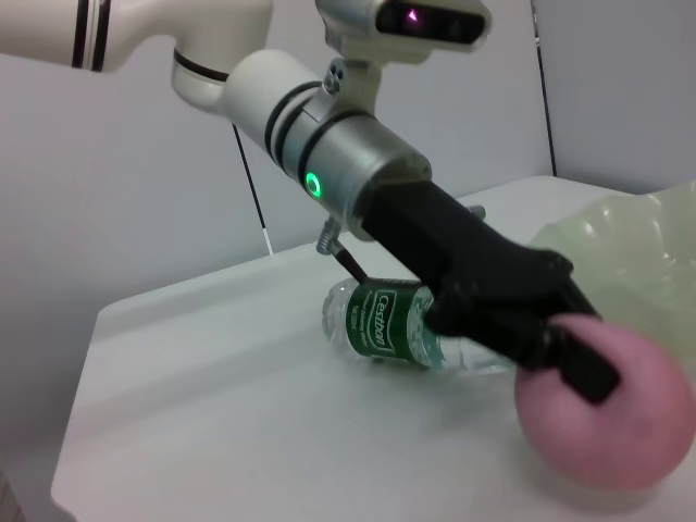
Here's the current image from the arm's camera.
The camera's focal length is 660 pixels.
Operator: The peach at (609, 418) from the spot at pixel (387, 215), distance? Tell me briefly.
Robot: About 0.142 m apart.
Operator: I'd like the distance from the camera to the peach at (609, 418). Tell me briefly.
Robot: About 0.269 m from the camera.
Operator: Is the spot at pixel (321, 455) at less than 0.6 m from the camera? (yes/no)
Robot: Yes.
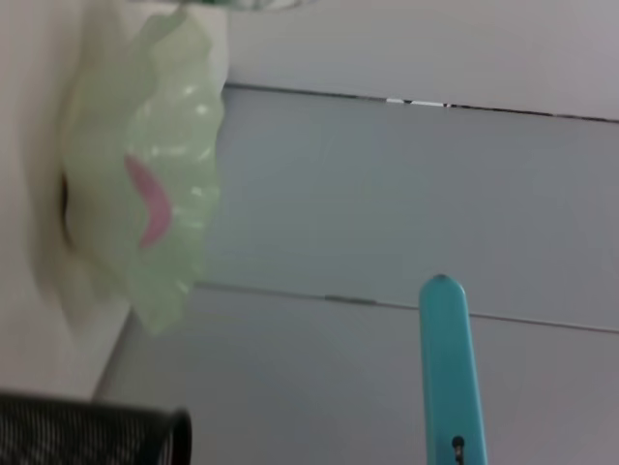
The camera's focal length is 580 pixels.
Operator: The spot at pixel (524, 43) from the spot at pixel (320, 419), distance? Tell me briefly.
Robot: About 0.581 m apart.
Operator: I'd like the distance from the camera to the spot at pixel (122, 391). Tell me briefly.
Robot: About 0.453 m from the camera.
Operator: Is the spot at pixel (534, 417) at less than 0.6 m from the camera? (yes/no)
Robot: Yes.
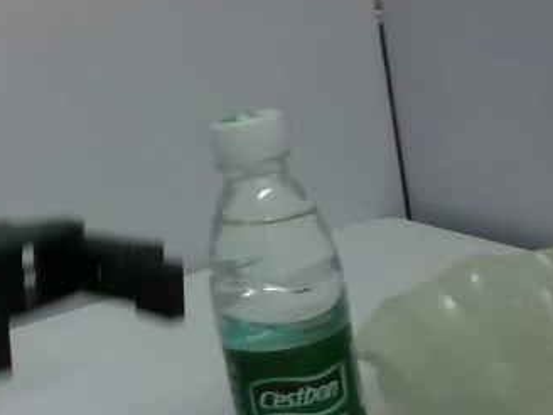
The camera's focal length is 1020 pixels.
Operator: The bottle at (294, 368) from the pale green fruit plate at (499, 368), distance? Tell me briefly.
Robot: About 0.159 m apart.
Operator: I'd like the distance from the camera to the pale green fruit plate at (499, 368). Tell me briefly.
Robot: About 0.545 m from the camera.
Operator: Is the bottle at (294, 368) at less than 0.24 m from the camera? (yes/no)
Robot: No.
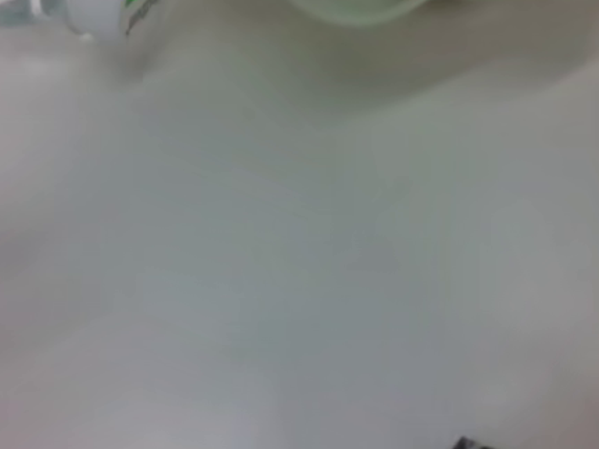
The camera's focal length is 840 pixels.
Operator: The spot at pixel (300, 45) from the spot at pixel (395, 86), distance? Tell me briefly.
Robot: About 0.038 m apart.
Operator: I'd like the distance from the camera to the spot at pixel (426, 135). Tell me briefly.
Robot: About 0.280 m from the camera.
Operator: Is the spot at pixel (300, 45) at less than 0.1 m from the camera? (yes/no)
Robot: No.
